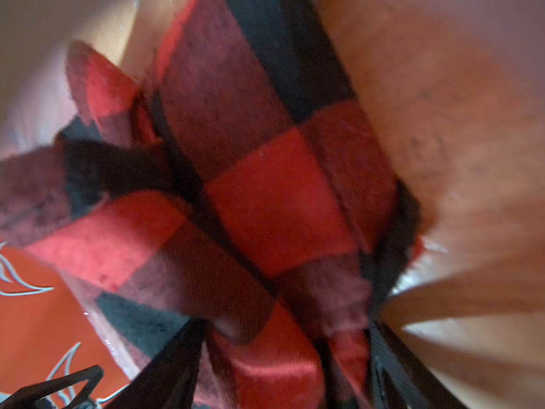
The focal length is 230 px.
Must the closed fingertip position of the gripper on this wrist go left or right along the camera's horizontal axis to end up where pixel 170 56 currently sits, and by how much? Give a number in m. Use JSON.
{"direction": "left", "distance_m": 0.042}

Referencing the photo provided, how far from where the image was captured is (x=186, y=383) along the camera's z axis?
0.08m

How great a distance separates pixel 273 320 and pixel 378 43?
9.1 centimetres

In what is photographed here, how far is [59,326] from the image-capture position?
0.64 m

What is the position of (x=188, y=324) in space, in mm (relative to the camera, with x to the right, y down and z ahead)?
(-32, 43, 90)

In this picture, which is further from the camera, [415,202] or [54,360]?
[54,360]

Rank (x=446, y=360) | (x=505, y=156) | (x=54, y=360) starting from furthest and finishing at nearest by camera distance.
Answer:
(x=54, y=360) → (x=446, y=360) → (x=505, y=156)

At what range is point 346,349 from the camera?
8.4cm

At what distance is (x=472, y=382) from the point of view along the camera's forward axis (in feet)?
0.24

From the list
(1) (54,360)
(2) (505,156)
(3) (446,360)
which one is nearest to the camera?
(2) (505,156)

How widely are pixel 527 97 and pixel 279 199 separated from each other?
66 millimetres

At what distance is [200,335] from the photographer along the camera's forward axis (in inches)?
3.67

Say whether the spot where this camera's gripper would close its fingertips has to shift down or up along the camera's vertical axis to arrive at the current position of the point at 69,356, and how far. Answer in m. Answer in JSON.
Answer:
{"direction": "down", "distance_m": 0.323}

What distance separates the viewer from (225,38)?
67 millimetres

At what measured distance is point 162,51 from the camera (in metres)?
0.09

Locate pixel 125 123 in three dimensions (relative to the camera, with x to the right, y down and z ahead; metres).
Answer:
(-0.057, -0.029, 0.092)

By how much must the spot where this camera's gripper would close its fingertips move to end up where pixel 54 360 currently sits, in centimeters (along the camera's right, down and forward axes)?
(-56.0, 32.1, 52.4)

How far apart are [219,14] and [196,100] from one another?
2.5 centimetres

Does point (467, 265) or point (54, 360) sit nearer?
point (467, 265)

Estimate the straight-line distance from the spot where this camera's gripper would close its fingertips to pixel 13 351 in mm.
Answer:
839

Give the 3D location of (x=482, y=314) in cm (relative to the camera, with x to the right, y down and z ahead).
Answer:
(6.4, 3.1, 6.6)

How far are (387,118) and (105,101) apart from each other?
10.2cm

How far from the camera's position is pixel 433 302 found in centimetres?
7.5

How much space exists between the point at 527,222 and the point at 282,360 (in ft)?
0.28

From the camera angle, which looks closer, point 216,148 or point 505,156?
point 505,156

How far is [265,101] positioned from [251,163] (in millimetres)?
20

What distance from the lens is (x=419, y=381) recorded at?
0.06m
